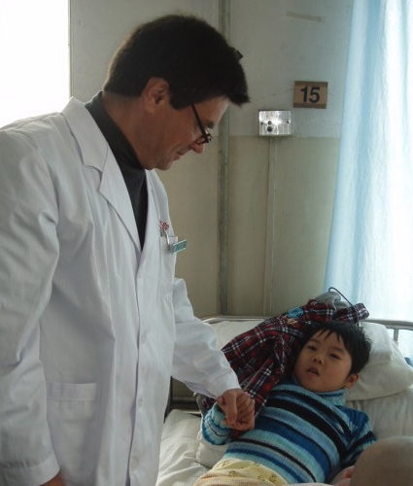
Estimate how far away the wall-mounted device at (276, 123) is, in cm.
219.3
